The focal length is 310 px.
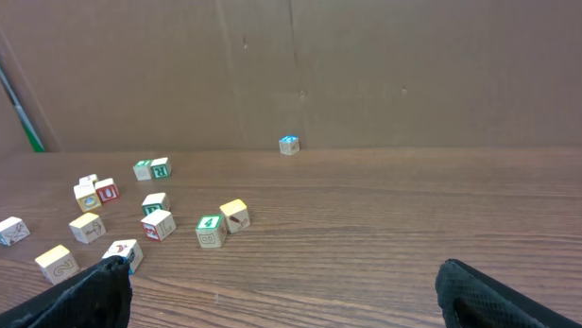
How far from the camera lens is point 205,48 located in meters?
0.62

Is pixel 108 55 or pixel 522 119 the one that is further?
pixel 108 55

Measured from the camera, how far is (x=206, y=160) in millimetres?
669

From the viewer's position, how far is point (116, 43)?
68.3 centimetres

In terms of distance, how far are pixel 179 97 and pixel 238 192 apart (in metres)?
0.31

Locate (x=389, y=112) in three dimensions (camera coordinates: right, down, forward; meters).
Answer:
(0.185, -0.098, 0.574)

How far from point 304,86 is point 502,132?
365 mm

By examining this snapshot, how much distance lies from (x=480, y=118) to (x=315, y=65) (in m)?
0.31

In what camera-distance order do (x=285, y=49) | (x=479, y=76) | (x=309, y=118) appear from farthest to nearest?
(x=309, y=118) → (x=285, y=49) → (x=479, y=76)

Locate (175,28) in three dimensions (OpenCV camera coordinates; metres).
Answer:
(-0.237, -0.277, 0.622)

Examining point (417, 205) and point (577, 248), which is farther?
point (417, 205)

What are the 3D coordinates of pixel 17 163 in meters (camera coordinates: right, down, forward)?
(-0.748, -0.002, 0.829)

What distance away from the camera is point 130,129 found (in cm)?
79.1

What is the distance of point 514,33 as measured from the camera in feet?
1.54

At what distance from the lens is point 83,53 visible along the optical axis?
72.6cm

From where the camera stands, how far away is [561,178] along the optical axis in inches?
17.29

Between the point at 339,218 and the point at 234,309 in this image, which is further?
the point at 339,218

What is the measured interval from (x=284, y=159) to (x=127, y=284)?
1.738 feet

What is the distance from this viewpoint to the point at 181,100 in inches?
27.44

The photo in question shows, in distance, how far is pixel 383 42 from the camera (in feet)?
1.72

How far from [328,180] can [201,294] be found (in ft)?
0.90

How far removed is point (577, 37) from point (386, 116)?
294 millimetres

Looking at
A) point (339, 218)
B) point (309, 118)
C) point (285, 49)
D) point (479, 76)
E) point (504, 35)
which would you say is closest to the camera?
point (339, 218)
